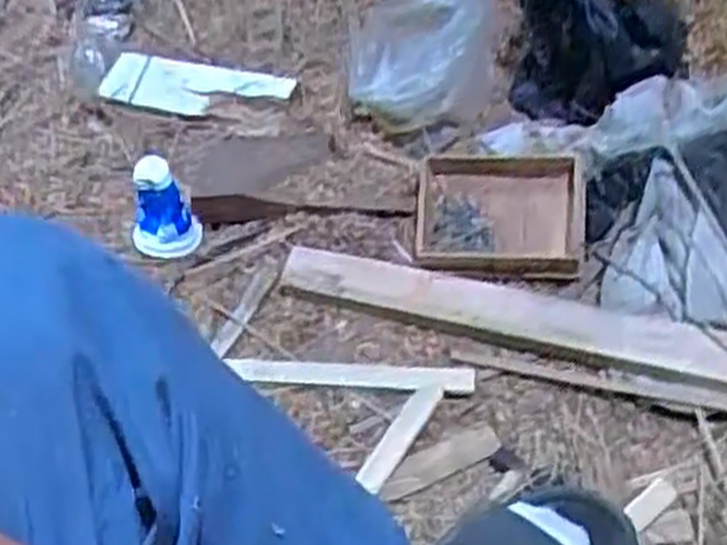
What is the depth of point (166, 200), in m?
0.928
